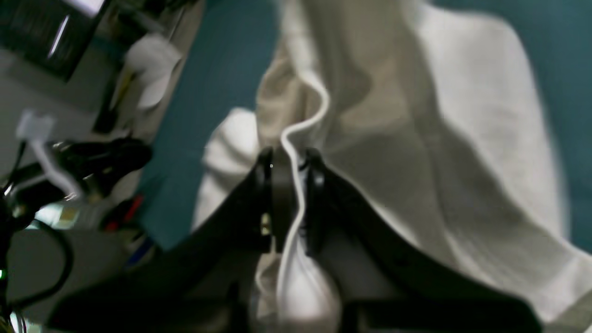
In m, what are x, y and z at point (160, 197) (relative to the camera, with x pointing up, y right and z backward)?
(-0.052, -0.231, -0.430)

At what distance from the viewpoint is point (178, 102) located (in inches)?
20.00

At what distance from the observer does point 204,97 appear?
44.3 centimetres

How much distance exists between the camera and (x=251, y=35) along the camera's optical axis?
0.41 meters

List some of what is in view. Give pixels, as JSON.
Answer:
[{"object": "T-shirt", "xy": [416, 139]}]

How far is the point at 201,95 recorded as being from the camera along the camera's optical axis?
453mm

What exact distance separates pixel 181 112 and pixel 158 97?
154mm

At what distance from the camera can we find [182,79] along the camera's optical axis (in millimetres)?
534

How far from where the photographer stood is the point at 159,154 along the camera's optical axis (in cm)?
49.1

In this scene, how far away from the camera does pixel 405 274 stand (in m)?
0.05

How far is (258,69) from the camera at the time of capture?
0.37 meters

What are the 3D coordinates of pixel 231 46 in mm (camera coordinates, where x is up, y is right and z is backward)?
(210, -115, -441)

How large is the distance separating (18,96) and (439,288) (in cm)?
149.9

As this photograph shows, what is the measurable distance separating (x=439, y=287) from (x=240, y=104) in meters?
0.36
